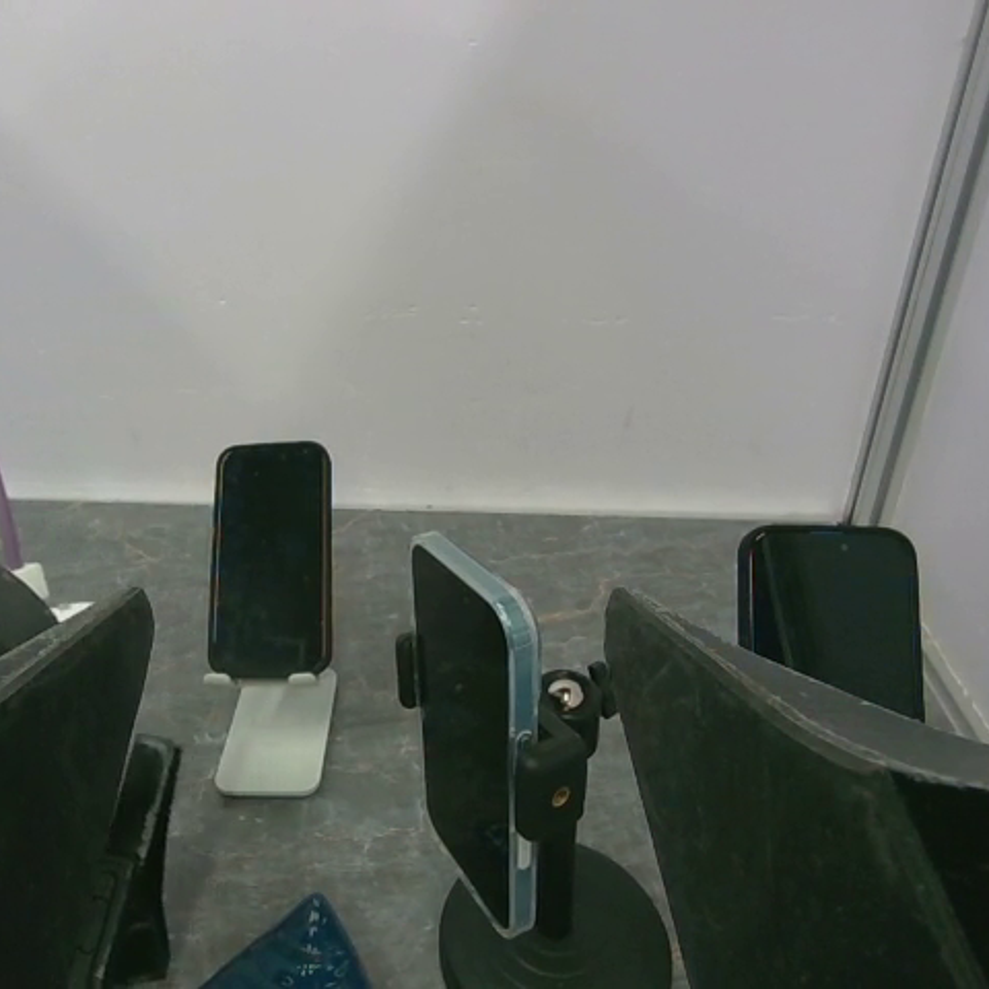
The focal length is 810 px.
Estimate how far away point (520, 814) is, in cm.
27.0
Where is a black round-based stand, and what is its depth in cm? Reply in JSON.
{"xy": [617, 946], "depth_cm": 38.2}
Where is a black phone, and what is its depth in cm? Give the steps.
Position in the image: (273, 633)
Opposite edges: (269, 444), (269, 678)
Size in pixels = 678 - 444 = 234 px
True size ~ 14.9 cm
Depth = focal length * true size / size in pixels = 810 * 14.9 / 234 = 51.6 cm
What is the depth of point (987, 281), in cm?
56.5
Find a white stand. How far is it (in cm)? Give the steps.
Position in the image: (277, 740)
Opposite edges: (232, 725), (325, 740)
Size in pixels = sqrt((325 - 232)**2 + (740 - 725)**2) = 94 px
True size ~ 6.5 cm
Depth = focal length * true size / size in pixels = 810 * 6.5 / 94 = 56.0 cm
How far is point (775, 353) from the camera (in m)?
0.686
